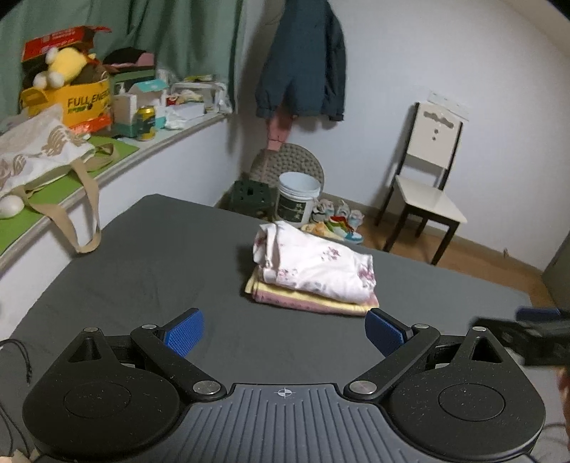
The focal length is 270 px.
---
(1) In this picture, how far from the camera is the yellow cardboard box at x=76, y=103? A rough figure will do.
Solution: Around 23 inches
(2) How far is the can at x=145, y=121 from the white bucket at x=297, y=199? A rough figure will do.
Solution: Around 36 inches
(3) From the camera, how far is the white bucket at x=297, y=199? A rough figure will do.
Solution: Around 56 inches
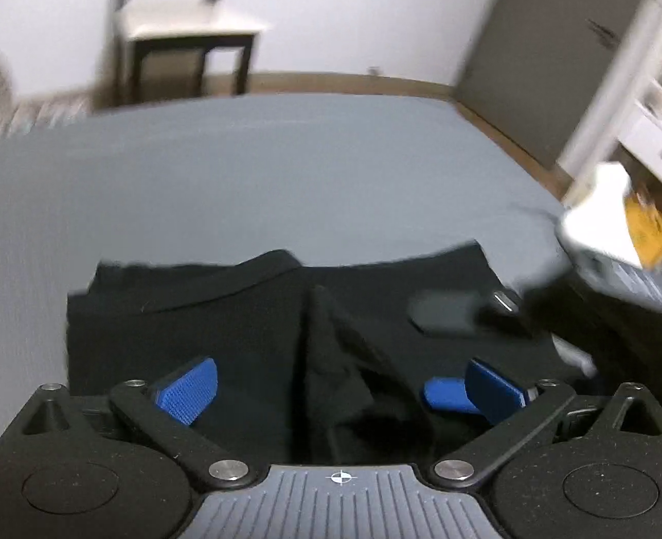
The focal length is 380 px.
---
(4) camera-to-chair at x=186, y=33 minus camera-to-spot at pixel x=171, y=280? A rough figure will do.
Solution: Around 23 inches
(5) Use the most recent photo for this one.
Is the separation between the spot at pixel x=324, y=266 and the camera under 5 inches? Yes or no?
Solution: No
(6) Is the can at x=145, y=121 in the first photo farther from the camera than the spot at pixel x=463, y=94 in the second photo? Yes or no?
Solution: No
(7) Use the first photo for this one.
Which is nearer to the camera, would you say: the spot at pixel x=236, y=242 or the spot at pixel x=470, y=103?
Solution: The spot at pixel x=236, y=242
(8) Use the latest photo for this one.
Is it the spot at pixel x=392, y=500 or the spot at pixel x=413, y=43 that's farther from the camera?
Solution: The spot at pixel x=413, y=43
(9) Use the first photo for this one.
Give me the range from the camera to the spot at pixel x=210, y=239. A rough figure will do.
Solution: Around 26 inches
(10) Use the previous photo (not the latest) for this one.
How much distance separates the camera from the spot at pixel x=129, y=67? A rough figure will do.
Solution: Around 33 inches
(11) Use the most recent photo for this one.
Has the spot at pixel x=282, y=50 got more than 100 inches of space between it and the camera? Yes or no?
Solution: No
